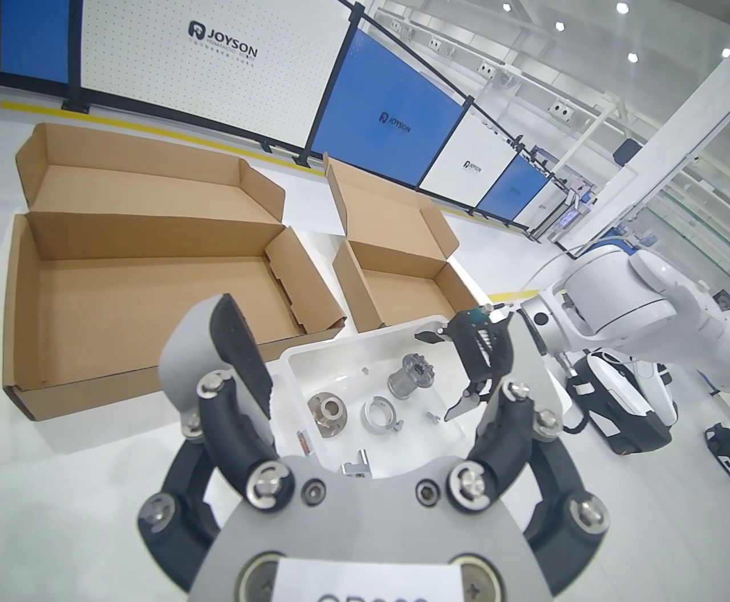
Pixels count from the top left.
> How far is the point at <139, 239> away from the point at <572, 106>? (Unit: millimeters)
Best guess: 5461 mm.
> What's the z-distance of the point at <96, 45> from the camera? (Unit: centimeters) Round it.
About 104 cm from the camera.
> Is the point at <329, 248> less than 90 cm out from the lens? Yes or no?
yes
